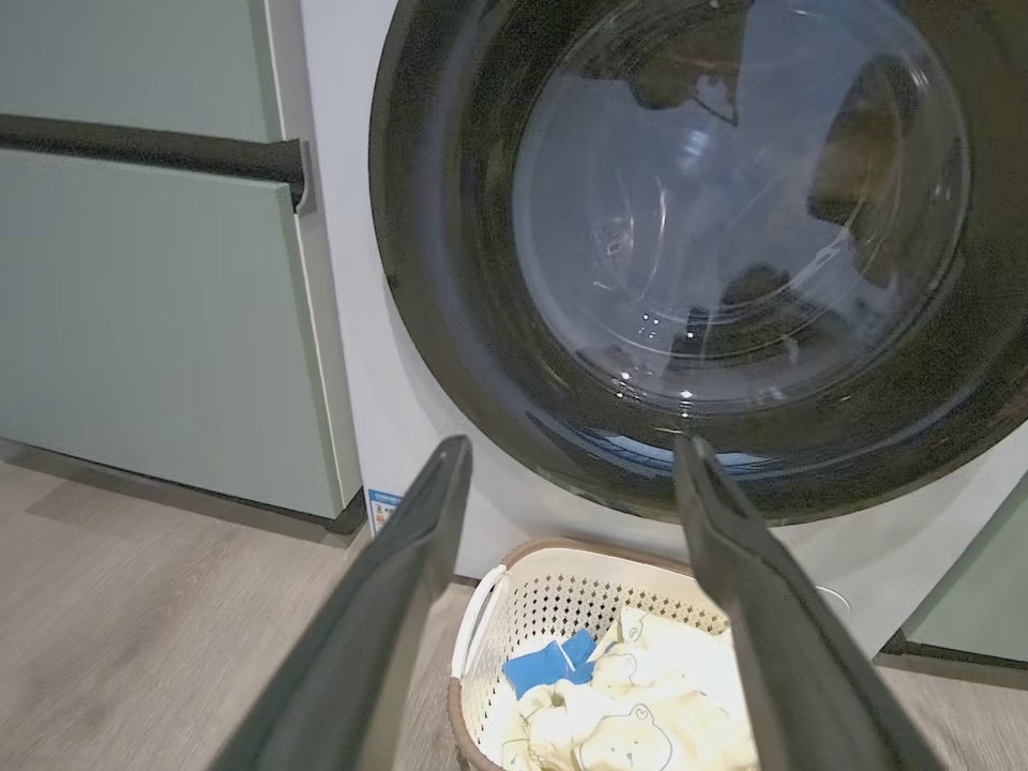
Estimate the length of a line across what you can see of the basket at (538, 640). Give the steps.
True size ~ 24.5 cm
Edge pixels: (447, 699), (665, 560)
Size in pixels = sqrt((665 - 447)**2 + (699 - 560)**2) = 259 px
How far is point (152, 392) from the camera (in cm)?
56.1
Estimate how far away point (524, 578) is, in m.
0.545
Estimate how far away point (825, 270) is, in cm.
38.1
